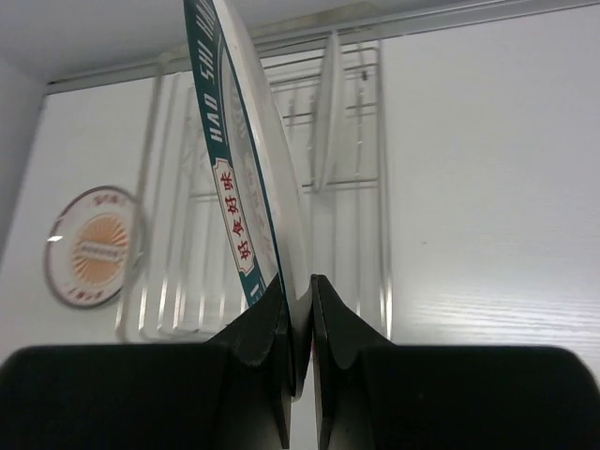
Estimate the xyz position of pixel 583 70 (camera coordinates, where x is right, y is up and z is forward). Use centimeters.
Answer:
(33.5, 19.2, 44.1)

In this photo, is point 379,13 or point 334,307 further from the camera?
point 379,13

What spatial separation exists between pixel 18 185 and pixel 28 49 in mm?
261

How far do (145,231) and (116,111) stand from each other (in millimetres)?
261

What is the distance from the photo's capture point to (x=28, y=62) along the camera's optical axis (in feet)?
2.417

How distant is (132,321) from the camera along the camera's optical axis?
54.4 centimetres

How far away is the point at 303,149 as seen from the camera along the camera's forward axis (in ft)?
1.736

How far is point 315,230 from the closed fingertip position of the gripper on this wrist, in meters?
0.344

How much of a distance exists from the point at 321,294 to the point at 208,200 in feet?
1.539

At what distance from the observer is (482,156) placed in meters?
0.451

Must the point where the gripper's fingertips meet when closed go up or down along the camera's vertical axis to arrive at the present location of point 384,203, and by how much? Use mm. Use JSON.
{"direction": "up", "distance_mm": 54}

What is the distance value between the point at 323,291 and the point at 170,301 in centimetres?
46.7

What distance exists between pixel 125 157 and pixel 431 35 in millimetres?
527

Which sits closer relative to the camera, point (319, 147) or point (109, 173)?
point (319, 147)

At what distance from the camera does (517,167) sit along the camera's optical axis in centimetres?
43.5

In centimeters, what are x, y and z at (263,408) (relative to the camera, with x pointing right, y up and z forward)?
(-0.7, -2.9, 6.0)

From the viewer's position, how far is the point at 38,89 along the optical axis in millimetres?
821

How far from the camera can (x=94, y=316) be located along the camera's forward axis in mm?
567

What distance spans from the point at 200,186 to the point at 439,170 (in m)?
0.347

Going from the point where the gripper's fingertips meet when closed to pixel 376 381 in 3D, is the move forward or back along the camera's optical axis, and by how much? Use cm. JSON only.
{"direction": "back", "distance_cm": 10.9}

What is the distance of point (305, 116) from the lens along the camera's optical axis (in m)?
0.541

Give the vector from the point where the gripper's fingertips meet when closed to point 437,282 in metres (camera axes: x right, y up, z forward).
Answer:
(0.155, -0.040, 0.280)

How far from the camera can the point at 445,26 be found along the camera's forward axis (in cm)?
51.5

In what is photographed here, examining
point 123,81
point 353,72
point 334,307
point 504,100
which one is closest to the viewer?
point 334,307

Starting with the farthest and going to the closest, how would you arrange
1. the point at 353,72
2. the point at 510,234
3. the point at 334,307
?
the point at 353,72
the point at 510,234
the point at 334,307

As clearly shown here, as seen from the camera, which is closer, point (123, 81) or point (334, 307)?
point (334, 307)

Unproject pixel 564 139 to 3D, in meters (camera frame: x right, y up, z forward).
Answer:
(0.302, 0.106, 0.427)
